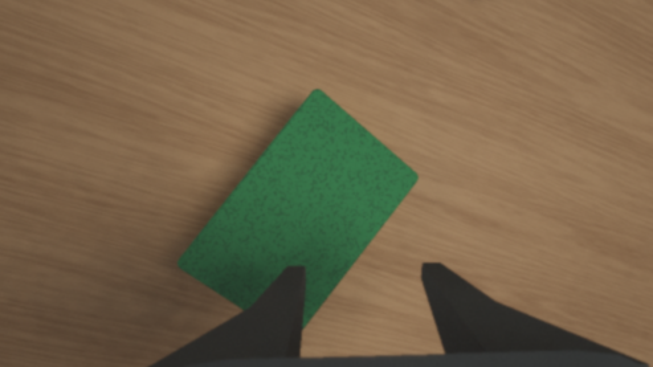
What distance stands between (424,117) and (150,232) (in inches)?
6.49

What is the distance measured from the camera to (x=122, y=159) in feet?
0.60

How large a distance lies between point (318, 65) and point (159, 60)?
0.265ft

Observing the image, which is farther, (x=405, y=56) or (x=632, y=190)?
(x=632, y=190)

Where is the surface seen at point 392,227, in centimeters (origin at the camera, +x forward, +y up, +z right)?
(20.7, -2.6, 4.0)

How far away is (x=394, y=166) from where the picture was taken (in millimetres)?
171

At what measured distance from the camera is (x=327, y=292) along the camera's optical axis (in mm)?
169

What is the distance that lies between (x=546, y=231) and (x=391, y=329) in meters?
0.12

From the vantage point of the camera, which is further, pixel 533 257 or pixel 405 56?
pixel 533 257

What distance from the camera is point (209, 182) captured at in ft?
0.62

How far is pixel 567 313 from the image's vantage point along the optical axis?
0.23 m

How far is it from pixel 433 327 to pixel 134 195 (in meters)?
0.19

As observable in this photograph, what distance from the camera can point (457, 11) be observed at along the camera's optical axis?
0.21 metres

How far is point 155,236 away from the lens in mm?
186

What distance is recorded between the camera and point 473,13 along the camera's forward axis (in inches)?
8.19

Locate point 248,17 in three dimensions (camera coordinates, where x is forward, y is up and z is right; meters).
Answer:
(0.188, 0.086, -0.040)
